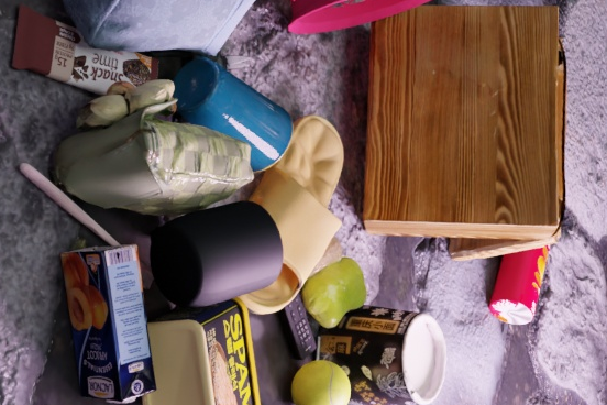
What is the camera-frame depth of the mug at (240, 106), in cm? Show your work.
Edge pixels: (176, 74), (284, 152)
Actual span parallel to the image plane: about 13.2 cm
Span in pixels = sqrt((284 - 176)^2 + (152 - 74)^2) = 133 px
Focal length: about 1010 px
Depth = focal length * actual span / span in pixels = 1010 * 13.2 / 133 = 100.2 cm
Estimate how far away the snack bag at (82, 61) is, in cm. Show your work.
Edge pixels: (16, 18), (160, 75)
Actual span parallel to the image plane: about 13.9 cm
Span in pixels = sqrt((160 - 16)^2 + (75 - 18)^2) = 155 px
Depth = focal length * actual span / span in pixels = 1010 * 13.9 / 155 = 90.6 cm
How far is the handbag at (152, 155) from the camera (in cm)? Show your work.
Edge pixels: (53, 153), (250, 153)
Actual span parallel to the image plane: about 17.7 cm
Span in pixels = 250 - 53 = 197 px
Depth = focal length * actual span / span in pixels = 1010 * 17.7 / 197 = 90.7 cm
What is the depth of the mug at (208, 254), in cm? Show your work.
Edge pixels: (151, 273), (281, 238)
Actual span parallel to the image plane: about 12.4 cm
Span in pixels = sqrt((281 - 151)^2 + (273 - 238)^2) = 135 px
Depth = focal length * actual span / span in pixels = 1010 * 12.4 / 135 = 92.8 cm
